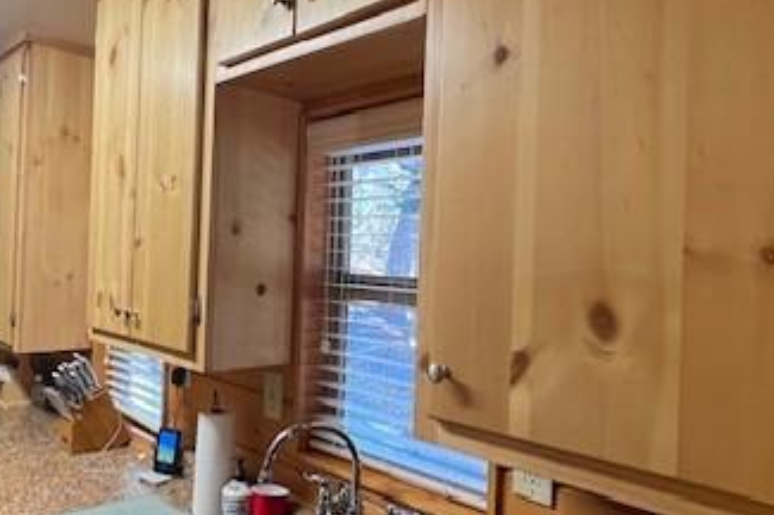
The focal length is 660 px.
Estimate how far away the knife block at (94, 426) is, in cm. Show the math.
Endpoints: (62, 442), (121, 413)
Physical size ≈ 22.4 cm
Size in pixels = √((121 − 62)² + (442 − 413)²) = 66 px
Distance from the camera = focal length × physical size ÷ size in pixels = 660 × 22.4 ÷ 66 = 224.0 cm
